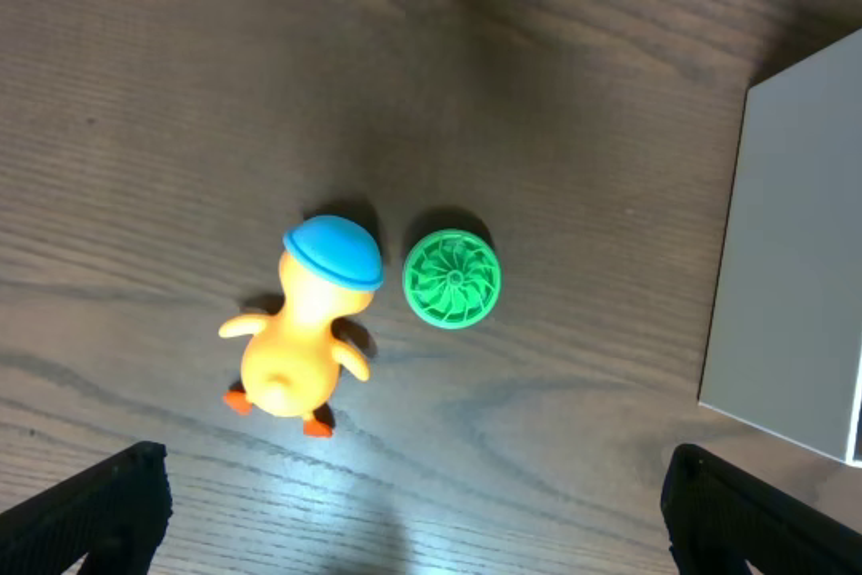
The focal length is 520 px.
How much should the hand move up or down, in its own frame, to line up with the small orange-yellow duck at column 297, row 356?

Go 6.9cm down.

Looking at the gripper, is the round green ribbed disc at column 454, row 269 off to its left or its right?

Pretty sure it's right.

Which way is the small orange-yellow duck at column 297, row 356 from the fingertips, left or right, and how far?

Approximately 5.4cm left.

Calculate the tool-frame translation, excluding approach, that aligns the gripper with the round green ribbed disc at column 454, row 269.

It's 2.4cm right and 3.7cm down in the gripper's frame.

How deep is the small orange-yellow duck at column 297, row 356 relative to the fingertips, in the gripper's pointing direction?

Around 14.2cm to go.

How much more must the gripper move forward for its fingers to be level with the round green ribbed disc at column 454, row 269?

About 17.5cm.

